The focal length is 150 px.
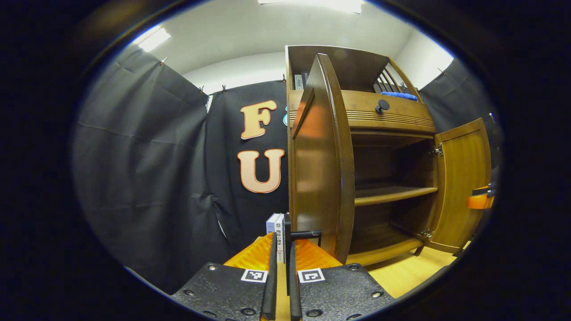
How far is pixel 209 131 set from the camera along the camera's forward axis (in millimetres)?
984

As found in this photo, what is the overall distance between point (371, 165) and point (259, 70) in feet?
4.787

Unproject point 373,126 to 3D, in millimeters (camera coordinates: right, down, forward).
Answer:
(252, -116, 337)

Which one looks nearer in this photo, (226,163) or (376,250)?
(376,250)

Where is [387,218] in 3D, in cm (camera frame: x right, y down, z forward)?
(60.7, 36.9, 61.3)

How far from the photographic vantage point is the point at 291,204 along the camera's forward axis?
0.363 metres

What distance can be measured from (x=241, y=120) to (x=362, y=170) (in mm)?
897

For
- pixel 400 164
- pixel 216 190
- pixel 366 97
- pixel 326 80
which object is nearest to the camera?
pixel 326 80

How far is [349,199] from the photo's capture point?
11.8 cm

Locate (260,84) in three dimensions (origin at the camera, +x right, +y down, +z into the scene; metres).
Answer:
(-0.206, -0.764, 1.044)

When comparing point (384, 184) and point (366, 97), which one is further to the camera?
point (384, 184)

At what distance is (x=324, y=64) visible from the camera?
142 millimetres

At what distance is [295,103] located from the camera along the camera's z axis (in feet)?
1.279

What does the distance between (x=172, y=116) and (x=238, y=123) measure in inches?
19.90

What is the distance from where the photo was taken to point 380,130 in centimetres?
34.3

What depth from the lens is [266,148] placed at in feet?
3.092

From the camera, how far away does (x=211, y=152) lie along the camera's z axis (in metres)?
0.954

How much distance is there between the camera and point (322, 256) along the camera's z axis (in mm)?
85

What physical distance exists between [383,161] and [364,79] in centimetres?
63.2

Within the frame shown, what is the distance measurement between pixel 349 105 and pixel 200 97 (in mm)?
1189

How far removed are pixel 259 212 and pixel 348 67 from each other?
1.247 metres

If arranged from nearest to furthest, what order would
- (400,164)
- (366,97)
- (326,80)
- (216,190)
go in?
(326,80)
(366,97)
(400,164)
(216,190)
